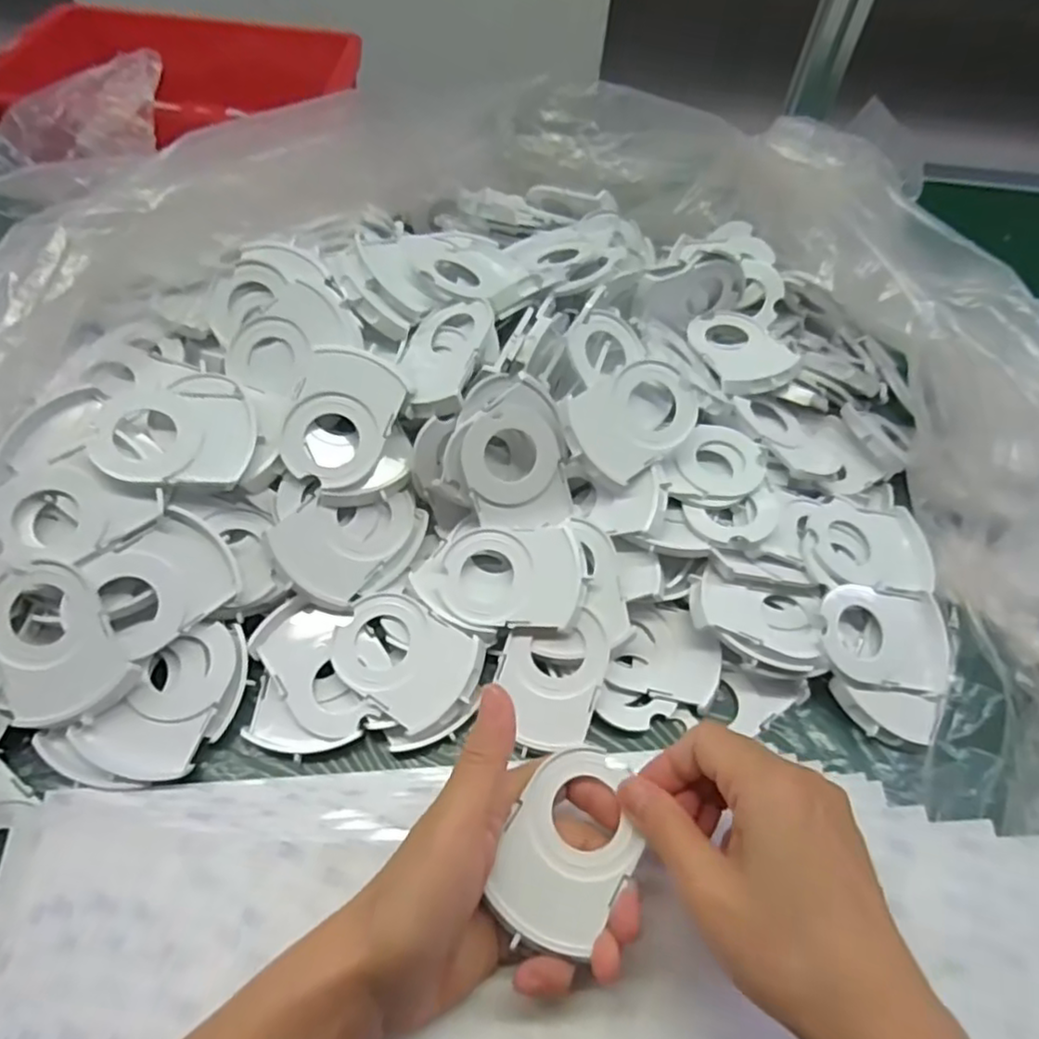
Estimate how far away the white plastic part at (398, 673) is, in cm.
35.1
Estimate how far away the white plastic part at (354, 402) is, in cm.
36.1
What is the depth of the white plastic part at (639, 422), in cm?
38.0
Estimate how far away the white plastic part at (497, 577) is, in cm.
36.6
